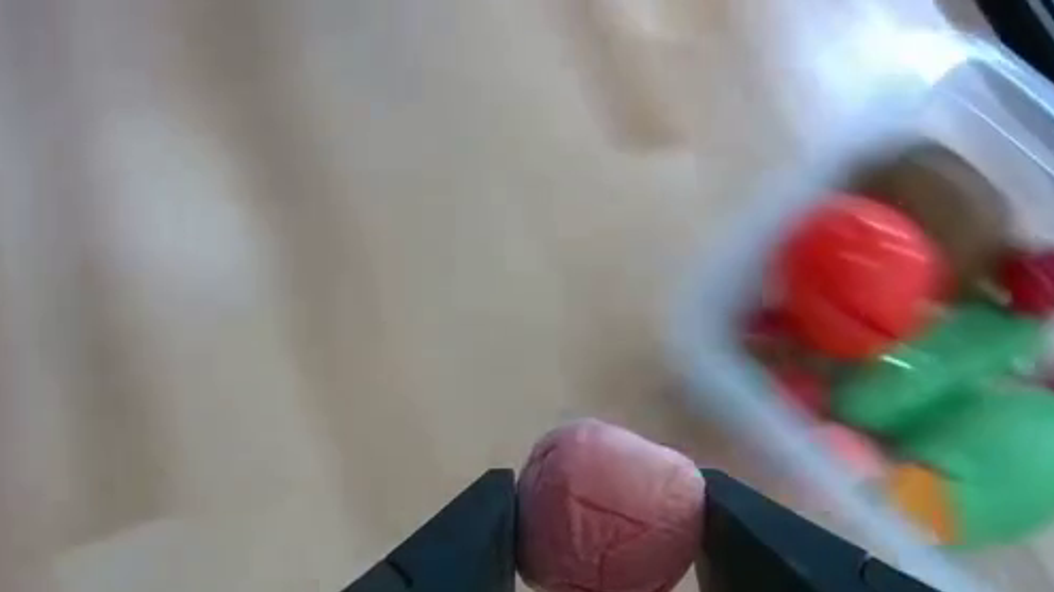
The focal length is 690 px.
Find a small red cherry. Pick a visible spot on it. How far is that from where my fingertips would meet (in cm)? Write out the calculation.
Where the fingertips would meet: at (626, 503), depth ≈ 10.9 cm
Small red cherry: at (1042, 277), depth ≈ 25.0 cm
Forward = object depth - fingertip depth = 25.0 - 10.9 = 14.1 cm
Right of the fingertips ≈ 16.6 cm
Down from the fingertips ≈ -5.8 cm
Straight-line distance = sqrt(forward^2 + right^2 + down^2) = sqrt(14.1^2 + 16.6^2 + (-5.8)^2) = 22.5 cm
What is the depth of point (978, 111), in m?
0.335
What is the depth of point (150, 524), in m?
0.223
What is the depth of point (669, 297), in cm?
27.9
